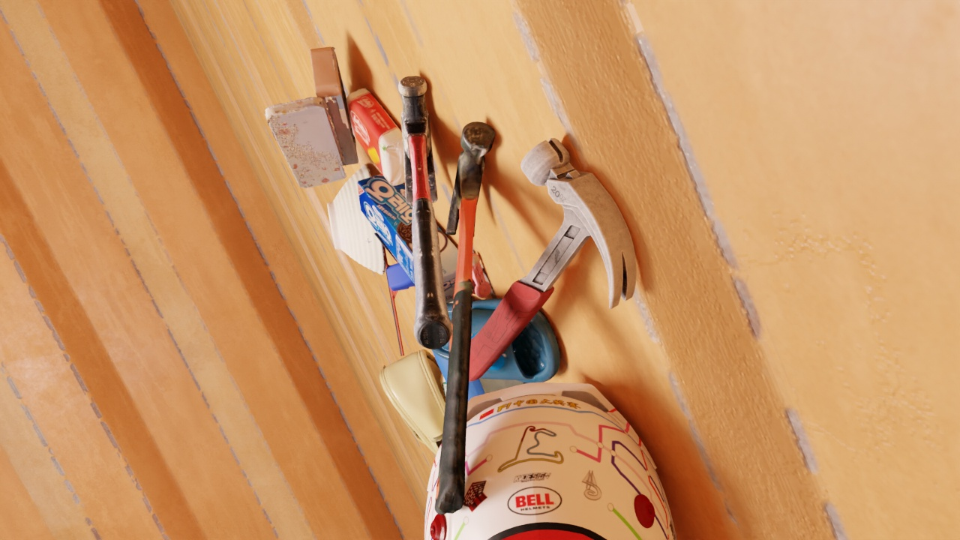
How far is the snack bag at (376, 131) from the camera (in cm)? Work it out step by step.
Edges: (347, 97), (405, 177)
Real size across the line of sight ≈ 12.8 cm
Size in pixels = √((405 - 347)² + (177 - 97)²) = 99 px
Focal length ≈ 690 px
Depth = focal length × real size / size in pixels = 690 × 12.8 / 99 = 89.2 cm
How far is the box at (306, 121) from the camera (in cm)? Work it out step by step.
Edges: (312, 48), (342, 179)
Real size across the line of sight ≈ 18.4 cm
Size in pixels = √((342 - 312)² + (179 - 48)²) = 134 px
Depth = focal length × real size / size in pixels = 690 × 18.4 / 134 = 94.7 cm
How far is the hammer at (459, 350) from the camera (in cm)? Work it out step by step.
Edges: (474, 122), (442, 513)
Real size across the line of sight ≈ 34.7 cm
Size in pixels = √((474 - 442)² + (513 - 122)²) = 392 px
Depth = focal length × real size / size in pixels = 690 × 34.7 / 392 = 61.1 cm
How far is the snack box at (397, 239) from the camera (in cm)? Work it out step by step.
Edges: (359, 181), (450, 297)
Real size across the line of sight ≈ 19.8 cm
Size in pixels = √((450 - 359)² + (297 - 181)²) = 147 px
Depth = focal length × real size / size in pixels = 690 × 19.8 / 147 = 92.9 cm
